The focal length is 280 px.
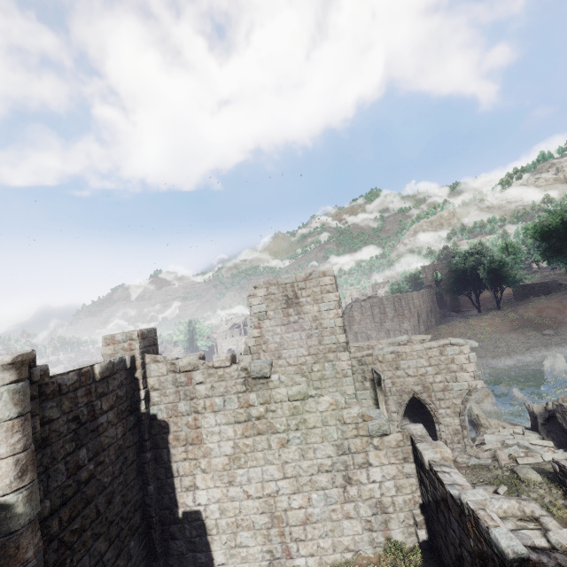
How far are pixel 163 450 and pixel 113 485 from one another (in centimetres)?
173

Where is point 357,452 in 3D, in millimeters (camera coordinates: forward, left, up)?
(9180, -2395, -5465)

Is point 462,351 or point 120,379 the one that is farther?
point 462,351

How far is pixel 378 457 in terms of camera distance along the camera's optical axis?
9.14 m

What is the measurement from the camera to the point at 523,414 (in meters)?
21.2

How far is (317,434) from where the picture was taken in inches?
366

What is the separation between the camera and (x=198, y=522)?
30.3 ft

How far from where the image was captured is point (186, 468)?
30.9 feet

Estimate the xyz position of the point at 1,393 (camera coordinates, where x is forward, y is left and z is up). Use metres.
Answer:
(5.13, 5.11, -2.00)

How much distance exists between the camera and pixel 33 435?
573 centimetres

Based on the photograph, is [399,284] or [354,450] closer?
[354,450]

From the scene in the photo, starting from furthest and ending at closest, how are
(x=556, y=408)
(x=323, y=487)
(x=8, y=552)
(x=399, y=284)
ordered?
(x=399, y=284) → (x=556, y=408) → (x=323, y=487) → (x=8, y=552)

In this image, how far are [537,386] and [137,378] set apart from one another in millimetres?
31865

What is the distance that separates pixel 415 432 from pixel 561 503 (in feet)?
16.7

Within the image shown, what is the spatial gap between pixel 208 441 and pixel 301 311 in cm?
717

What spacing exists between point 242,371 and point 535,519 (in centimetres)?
755

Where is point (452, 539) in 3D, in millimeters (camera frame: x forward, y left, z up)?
(7035, -4188, -6343)

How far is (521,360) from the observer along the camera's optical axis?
30.3m

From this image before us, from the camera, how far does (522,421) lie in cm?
2027

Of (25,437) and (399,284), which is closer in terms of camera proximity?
(25,437)

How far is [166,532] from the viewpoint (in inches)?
365

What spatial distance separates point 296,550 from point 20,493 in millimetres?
7983

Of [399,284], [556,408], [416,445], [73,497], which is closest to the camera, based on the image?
[73,497]
